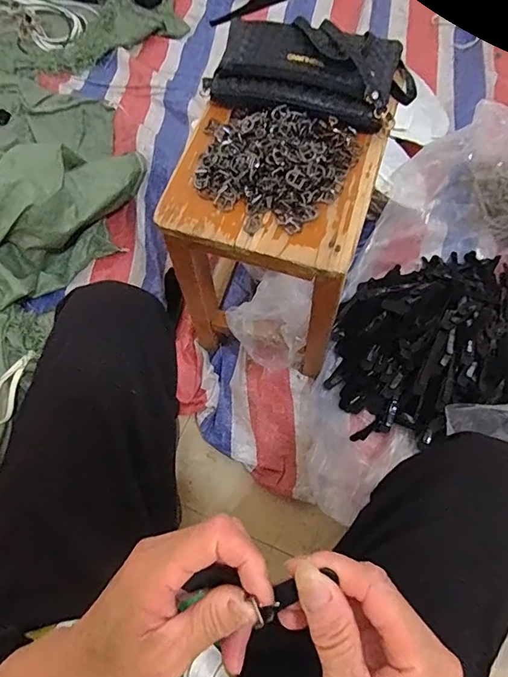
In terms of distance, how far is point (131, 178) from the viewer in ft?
2.998

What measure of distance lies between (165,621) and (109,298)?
0.278 m

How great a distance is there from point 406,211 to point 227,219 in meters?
0.481

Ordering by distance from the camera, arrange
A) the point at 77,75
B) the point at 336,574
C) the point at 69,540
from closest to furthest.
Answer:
the point at 336,574 → the point at 69,540 → the point at 77,75

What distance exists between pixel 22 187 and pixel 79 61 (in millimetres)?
533

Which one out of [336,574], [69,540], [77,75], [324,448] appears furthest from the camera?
[77,75]

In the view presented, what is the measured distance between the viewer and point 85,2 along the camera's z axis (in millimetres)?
1198

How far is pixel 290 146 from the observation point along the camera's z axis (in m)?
0.519

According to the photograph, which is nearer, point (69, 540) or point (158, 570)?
point (158, 570)

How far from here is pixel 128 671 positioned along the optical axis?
21.9 centimetres

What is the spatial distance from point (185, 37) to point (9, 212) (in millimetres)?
726

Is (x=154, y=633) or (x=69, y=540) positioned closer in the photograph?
(x=154, y=633)

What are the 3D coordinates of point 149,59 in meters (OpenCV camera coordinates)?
(-0.263, -0.702, 1.155)

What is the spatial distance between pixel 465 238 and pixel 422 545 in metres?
0.711

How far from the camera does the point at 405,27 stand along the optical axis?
118.1 centimetres

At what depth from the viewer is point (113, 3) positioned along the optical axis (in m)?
1.165

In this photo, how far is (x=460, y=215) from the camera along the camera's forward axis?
2.914 feet

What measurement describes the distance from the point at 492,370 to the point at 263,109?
532 millimetres

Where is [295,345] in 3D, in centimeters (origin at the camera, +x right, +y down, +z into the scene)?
(6.2, 1.0, 68.9)

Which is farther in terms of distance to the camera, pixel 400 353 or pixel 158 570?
pixel 400 353

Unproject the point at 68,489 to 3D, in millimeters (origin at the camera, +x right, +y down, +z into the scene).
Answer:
(-155, 126, 384)

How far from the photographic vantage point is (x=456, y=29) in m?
1.162

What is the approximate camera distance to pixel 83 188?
88.7 centimetres
